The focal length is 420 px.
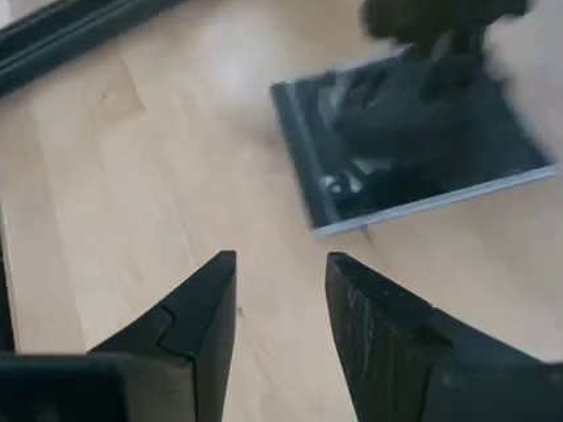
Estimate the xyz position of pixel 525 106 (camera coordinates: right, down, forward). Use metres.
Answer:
(0.152, -0.066, 0.277)

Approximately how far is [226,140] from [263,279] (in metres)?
0.110

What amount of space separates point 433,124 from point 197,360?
0.846 ft

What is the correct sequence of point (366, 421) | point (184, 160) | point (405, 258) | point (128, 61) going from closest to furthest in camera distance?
point (366, 421) → point (405, 258) → point (184, 160) → point (128, 61)

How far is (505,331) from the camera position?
0.718ft

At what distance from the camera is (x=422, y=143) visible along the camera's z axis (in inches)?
10.82

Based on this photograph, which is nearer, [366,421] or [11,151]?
[366,421]

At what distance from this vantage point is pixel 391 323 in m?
0.073

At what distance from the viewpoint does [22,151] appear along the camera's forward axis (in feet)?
1.091

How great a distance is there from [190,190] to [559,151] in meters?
0.228

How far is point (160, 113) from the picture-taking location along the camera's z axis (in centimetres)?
32.5

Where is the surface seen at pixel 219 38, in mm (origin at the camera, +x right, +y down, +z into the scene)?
(-53, -147, 354)

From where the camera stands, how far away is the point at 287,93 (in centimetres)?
31.3

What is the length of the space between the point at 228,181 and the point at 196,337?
0.228 metres

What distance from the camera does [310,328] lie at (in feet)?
0.765

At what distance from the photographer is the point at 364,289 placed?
8.6 cm

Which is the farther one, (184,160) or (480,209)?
(184,160)

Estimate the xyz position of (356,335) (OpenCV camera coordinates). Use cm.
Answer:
(1.5, 2.6, 8.8)

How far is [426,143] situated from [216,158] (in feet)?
0.457

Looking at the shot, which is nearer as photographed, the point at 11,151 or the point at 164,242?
the point at 164,242

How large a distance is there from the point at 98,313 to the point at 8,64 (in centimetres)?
26.5

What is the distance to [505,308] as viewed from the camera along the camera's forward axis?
0.224m

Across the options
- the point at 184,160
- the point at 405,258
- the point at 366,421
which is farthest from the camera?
the point at 184,160
